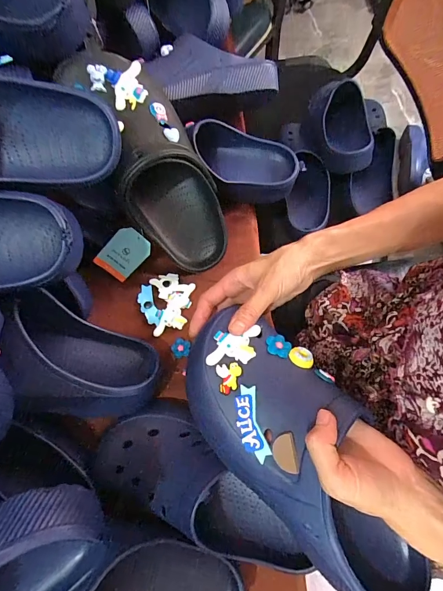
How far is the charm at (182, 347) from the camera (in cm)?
44.3
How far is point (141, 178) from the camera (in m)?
0.354
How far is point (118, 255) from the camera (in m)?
0.458
